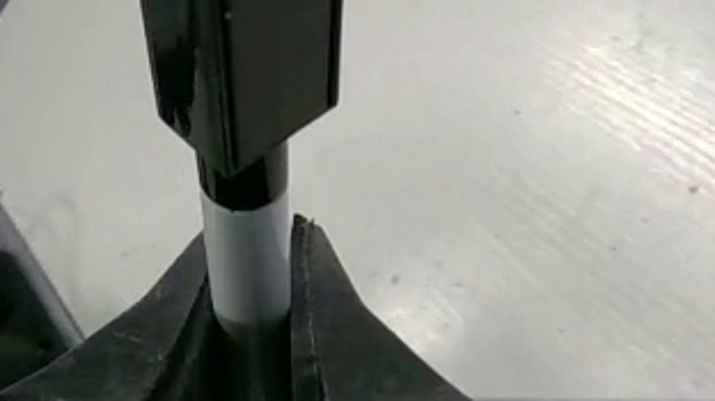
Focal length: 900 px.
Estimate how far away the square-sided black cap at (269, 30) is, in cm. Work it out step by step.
Physical size ≈ 1.9 cm
Opposite edges: (148, 37), (340, 26)
Apparent size = √((340 - 148)² + (37 - 26)²) = 192 px
Depth = focal length · physical size / apparent size = 900 · 1.9 / 192 = 8.9 cm
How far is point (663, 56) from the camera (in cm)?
39.4
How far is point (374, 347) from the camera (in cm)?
9.1
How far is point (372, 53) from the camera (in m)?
0.486
